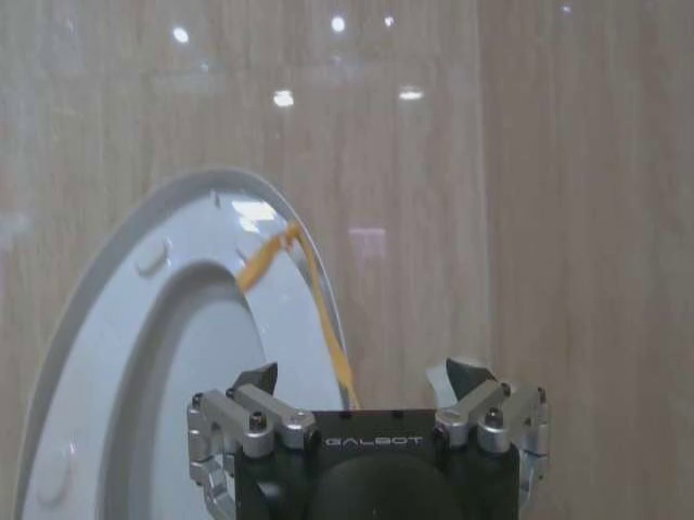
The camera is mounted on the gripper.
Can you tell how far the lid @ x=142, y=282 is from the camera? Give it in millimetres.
446
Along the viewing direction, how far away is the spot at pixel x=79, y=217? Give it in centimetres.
71.4
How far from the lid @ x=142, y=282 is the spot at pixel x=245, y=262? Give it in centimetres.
13.6
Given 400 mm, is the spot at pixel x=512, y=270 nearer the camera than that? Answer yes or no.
no
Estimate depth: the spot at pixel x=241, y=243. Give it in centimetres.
44.8
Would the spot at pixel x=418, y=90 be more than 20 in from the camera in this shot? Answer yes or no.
yes
